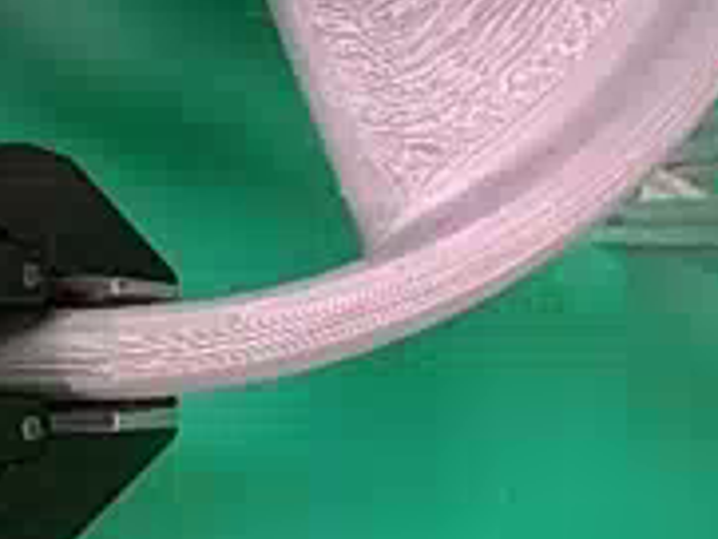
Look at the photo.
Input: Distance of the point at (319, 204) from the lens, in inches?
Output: 13.0 inches
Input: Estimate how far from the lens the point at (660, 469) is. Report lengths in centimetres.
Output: 40.7 centimetres
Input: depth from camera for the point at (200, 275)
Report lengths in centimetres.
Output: 31.2 centimetres
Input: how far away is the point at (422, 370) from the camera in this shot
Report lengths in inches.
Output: 13.7 inches
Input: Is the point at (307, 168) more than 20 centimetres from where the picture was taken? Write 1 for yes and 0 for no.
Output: 1
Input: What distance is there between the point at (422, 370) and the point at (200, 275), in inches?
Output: 3.7 inches
